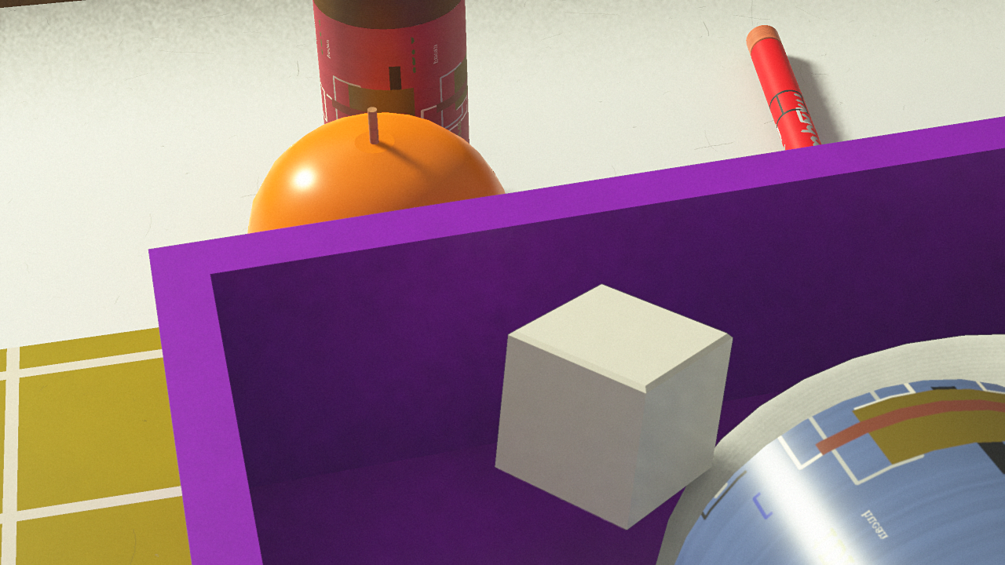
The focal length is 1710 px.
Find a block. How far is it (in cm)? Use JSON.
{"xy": [612, 403], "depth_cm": 35.1}
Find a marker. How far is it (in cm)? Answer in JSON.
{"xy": [781, 89], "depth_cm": 57.8}
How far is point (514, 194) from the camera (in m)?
0.425
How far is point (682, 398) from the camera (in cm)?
36.0
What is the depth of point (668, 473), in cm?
36.6
